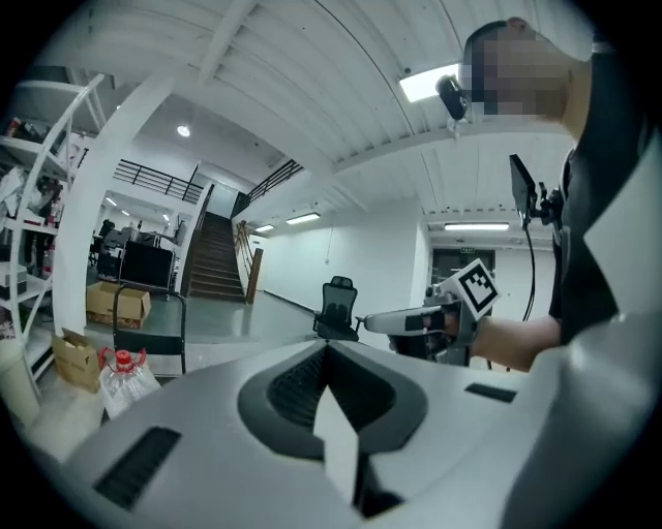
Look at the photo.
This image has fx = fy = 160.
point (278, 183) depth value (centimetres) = 376.3
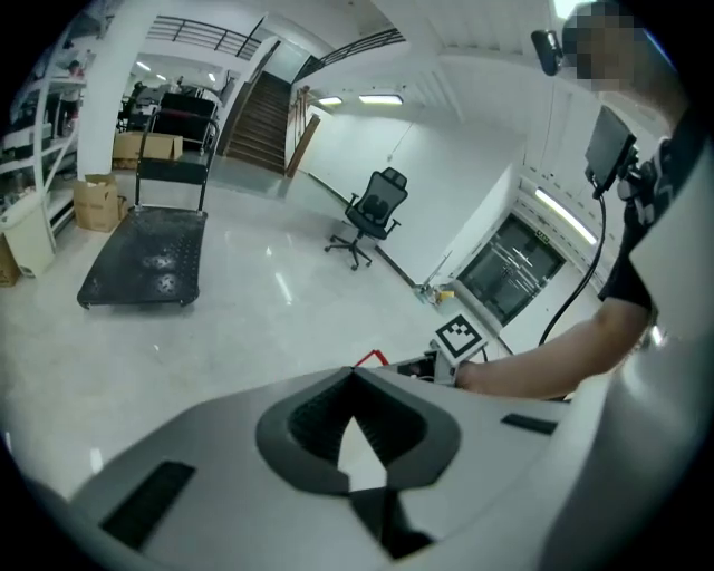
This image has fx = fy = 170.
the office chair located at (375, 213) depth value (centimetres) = 204.1
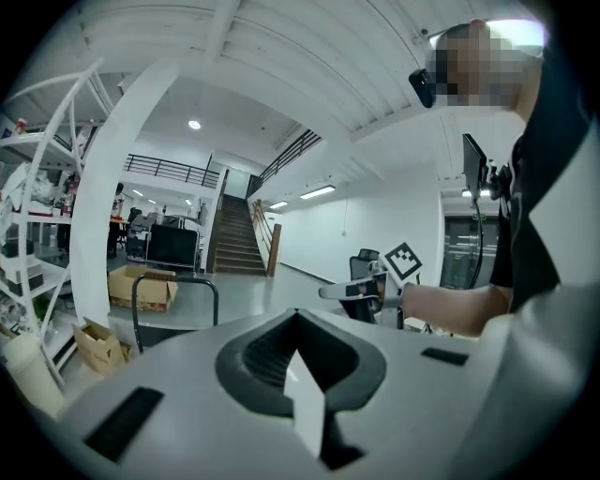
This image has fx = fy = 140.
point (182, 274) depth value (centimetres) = 194.0
